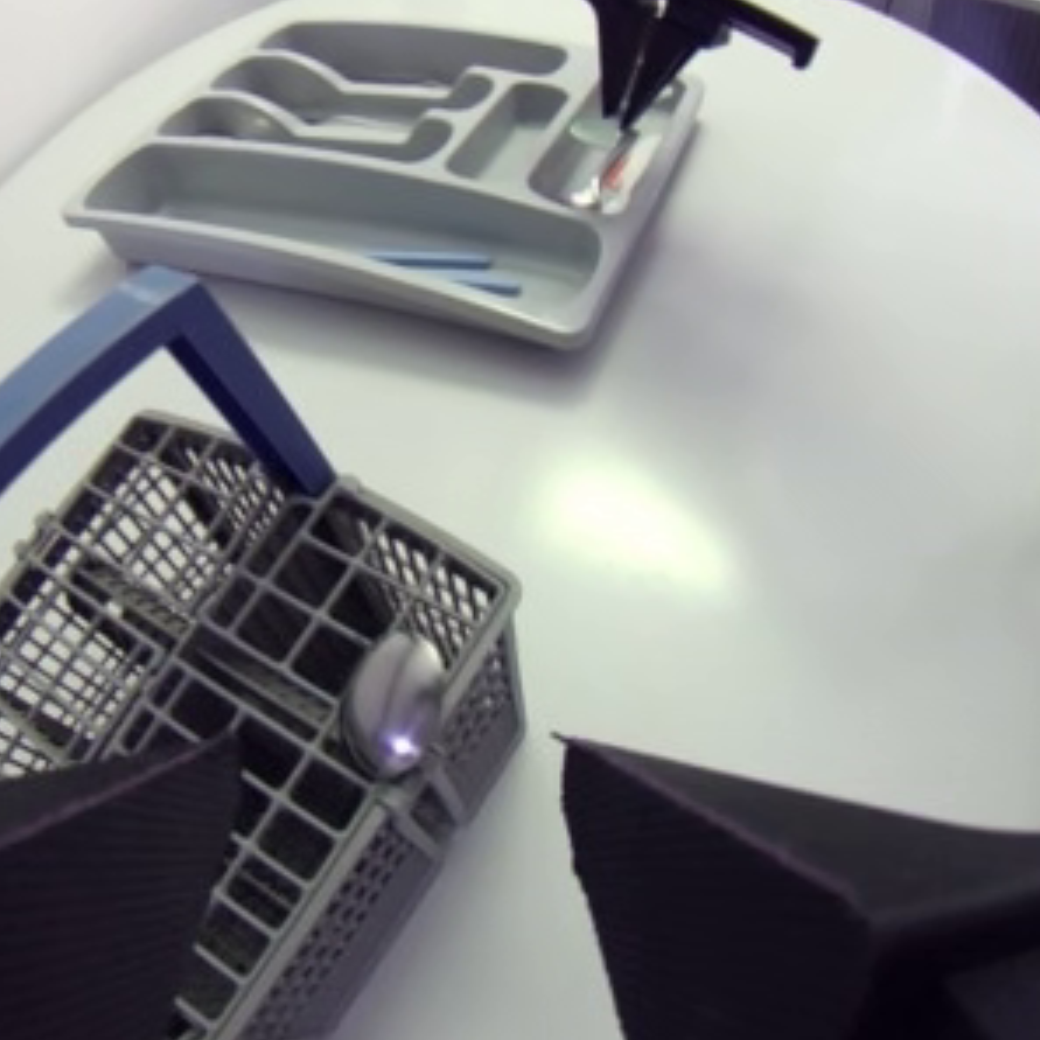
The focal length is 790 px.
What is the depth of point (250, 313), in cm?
45.2
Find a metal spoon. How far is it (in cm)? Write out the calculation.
Location: (393, 695)
Opposite edges: (376, 779), (412, 633)
Apparent span = √((412 - 376)² + (779 - 633)²) = 150 px
True span ≈ 3.5 cm
Distance from the camera = focal length · true span / apparent span = 790 · 3.5 / 150 = 18.4 cm
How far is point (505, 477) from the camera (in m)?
0.363
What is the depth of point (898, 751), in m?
0.268
